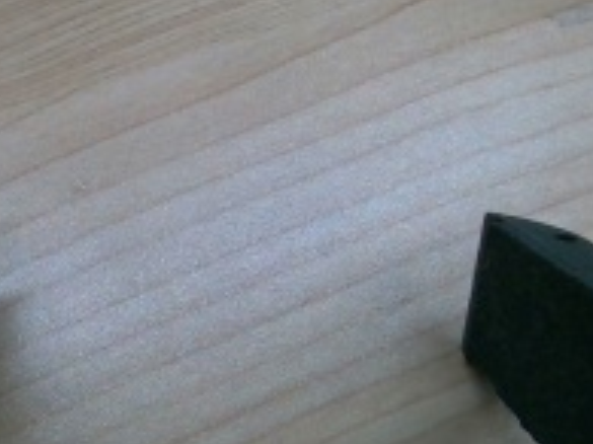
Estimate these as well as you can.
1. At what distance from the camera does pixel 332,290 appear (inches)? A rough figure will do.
5 inches
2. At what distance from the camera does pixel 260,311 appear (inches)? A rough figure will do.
4 inches
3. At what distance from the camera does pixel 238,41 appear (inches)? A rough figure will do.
6 inches
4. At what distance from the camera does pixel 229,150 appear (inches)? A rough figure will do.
5 inches
